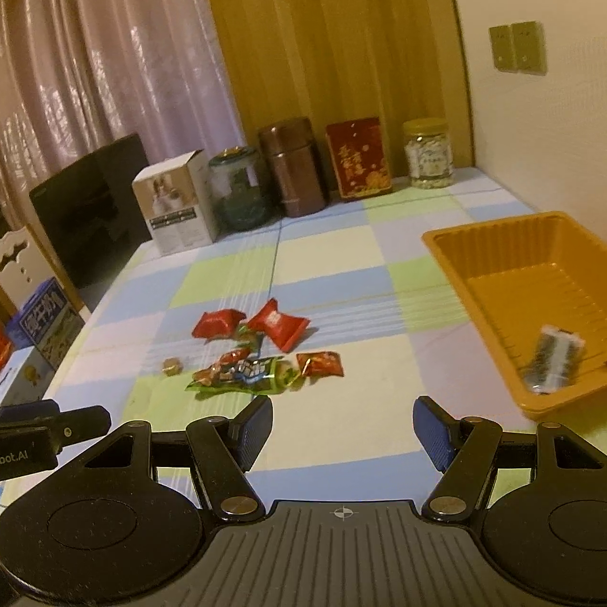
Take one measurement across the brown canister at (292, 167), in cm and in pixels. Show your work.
True span ≈ 9.2 cm
Edge pixels: (272, 173), (318, 161)
Apparent span = √((318 - 272)² + (173 - 161)²) = 48 px
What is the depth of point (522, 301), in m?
0.379
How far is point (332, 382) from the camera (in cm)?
35.2
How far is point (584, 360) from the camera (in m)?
0.293
